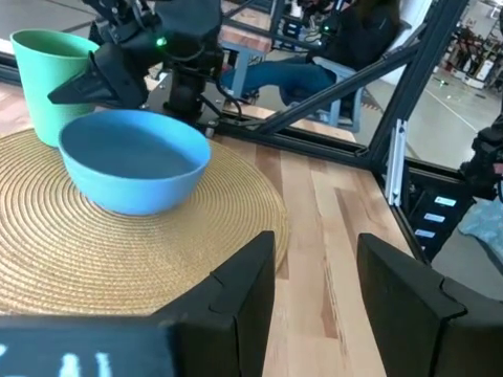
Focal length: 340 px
1. If we moved the blue bowl located at x=134, y=152 instead of the camera, which way sideways would it need to go to be horizontally centred in the photo?
right
2. Would the green cup need to be moved right to sit directly in line with the unmoving gripper?
yes
3. On the screen, which way vertically is the blue bowl located at x=134, y=152 from the green cup? Up or down?
down
